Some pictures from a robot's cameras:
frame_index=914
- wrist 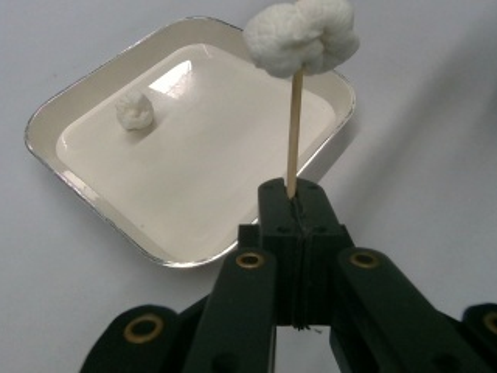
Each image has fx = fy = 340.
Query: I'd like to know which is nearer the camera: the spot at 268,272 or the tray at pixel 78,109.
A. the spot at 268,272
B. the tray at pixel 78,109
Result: A
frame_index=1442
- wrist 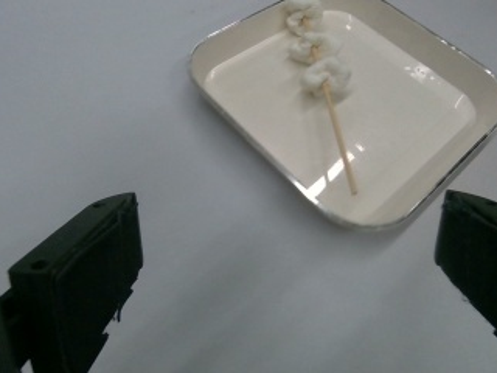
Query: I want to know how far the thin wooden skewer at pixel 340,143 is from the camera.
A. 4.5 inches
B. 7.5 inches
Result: B
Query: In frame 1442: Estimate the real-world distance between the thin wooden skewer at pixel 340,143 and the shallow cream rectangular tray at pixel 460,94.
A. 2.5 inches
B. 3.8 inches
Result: B
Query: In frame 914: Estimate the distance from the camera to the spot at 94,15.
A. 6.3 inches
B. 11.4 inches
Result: B
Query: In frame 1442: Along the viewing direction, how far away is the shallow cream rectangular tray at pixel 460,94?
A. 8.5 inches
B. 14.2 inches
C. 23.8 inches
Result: A
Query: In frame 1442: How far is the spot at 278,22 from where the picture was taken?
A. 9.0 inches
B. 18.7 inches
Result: A
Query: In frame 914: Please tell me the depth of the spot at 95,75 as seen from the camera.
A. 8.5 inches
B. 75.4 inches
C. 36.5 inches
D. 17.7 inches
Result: A
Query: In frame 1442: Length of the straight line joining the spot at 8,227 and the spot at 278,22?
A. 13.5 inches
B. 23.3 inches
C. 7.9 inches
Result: C
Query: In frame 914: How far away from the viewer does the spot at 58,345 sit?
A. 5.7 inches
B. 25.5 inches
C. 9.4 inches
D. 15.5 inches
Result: A
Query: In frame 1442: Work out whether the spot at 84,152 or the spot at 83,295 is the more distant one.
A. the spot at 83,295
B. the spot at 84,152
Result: B
